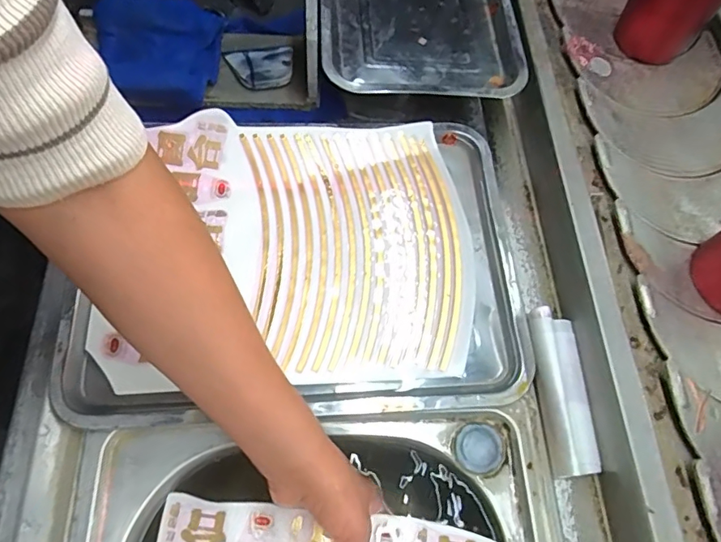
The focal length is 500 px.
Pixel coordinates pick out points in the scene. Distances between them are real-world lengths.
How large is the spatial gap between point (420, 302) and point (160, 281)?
0.767ft

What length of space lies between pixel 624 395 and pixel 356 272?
0.777ft

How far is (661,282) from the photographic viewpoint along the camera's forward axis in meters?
0.441

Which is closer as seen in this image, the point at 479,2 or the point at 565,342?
the point at 565,342

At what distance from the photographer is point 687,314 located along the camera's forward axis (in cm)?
43.4

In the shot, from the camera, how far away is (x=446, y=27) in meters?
0.534

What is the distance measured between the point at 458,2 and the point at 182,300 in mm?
466

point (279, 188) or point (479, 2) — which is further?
point (479, 2)

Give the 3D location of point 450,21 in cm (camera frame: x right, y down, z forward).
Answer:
(9.7, -26.8, 53.9)

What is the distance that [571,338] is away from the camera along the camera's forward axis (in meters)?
0.450

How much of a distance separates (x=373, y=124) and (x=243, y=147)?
0.135 m

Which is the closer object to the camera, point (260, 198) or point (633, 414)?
point (633, 414)

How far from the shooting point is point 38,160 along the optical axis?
229 millimetres

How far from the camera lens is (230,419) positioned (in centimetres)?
32.6

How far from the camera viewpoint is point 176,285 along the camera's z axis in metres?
0.276

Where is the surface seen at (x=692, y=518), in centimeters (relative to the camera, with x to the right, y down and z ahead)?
(24.7, 18.4, 37.3)

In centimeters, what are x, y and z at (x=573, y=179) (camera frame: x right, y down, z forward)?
(20.5, -8.8, 48.2)

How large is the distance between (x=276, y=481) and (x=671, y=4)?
22.77 inches

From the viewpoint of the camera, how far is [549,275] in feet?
1.674

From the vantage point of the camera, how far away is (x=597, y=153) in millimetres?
494

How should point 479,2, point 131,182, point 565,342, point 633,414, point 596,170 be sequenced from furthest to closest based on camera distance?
point 479,2, point 596,170, point 565,342, point 633,414, point 131,182

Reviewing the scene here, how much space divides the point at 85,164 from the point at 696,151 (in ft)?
1.820

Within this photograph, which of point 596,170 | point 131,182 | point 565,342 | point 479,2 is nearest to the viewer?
point 131,182
